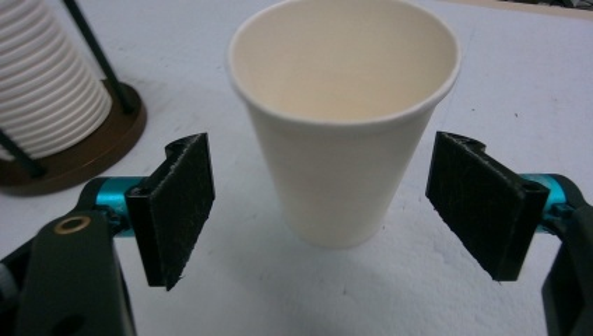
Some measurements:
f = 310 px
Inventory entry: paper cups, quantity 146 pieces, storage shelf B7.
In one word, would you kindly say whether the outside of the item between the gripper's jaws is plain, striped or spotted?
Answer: Plain
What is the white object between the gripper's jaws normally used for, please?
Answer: It is normally used for holding drinks.
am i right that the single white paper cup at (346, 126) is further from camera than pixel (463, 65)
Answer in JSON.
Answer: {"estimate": false}
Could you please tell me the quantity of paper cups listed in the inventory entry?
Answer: 146 pieces
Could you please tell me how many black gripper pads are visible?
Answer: There are two black gripper pads.
